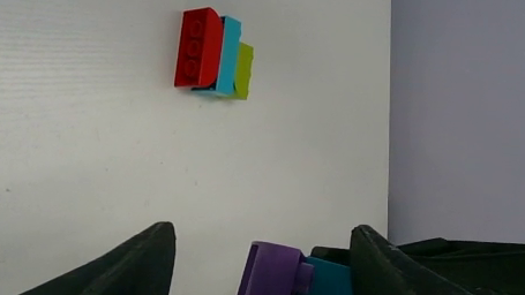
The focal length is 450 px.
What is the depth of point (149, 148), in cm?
35.8
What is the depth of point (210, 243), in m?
0.424
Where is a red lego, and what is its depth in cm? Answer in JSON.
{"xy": [200, 51], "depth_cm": 35.2}
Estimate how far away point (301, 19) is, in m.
0.493
